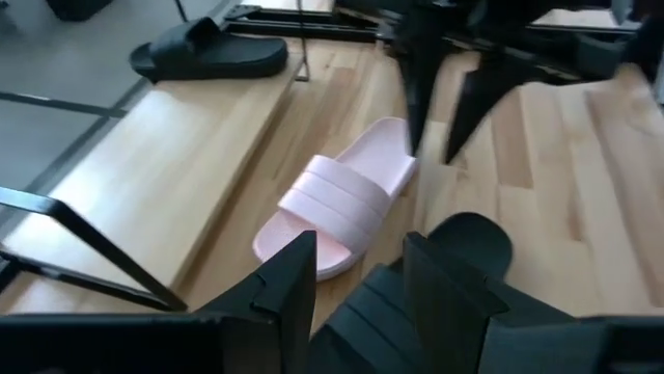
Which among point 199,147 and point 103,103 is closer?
point 199,147

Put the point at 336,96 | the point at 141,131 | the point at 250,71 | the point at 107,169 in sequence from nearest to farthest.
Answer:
1. the point at 107,169
2. the point at 141,131
3. the point at 250,71
4. the point at 336,96

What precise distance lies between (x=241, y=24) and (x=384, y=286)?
619 mm

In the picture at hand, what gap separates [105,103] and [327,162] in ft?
7.324

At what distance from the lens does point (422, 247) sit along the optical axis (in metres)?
0.089

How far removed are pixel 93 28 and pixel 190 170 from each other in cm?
317.1

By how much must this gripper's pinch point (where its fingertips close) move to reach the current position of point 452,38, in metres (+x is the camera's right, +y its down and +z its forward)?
(0.063, -0.112, 0.096)

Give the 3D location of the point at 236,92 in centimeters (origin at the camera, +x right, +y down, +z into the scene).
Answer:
(-14.1, -13.9, 48.1)

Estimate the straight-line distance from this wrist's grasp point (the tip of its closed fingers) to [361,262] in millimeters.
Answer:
253

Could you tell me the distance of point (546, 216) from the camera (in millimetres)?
376

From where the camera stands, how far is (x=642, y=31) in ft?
1.698

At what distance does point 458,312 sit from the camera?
0.216 ft

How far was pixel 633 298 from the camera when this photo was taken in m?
0.315

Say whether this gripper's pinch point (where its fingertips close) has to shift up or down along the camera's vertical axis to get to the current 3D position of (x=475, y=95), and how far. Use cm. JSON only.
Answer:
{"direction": "up", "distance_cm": 8.1}

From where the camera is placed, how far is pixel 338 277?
345mm

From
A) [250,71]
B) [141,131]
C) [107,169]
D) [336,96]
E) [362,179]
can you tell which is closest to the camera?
[362,179]

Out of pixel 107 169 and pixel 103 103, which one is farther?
pixel 103 103

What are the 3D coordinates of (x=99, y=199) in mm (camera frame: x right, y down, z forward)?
(-259, 11, 367)

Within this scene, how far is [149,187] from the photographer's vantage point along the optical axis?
37.7 centimetres

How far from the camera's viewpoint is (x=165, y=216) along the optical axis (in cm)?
35.0

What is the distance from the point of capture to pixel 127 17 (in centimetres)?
278.0

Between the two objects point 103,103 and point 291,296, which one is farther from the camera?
point 103,103

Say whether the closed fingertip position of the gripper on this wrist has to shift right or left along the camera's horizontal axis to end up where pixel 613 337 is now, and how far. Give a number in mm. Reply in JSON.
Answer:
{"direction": "right", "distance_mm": 19}

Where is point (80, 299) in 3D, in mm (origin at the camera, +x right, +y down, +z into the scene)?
(-263, 113, 344)

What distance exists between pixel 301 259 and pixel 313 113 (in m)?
0.454

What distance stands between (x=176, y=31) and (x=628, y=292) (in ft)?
2.081

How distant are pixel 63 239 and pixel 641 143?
695 millimetres
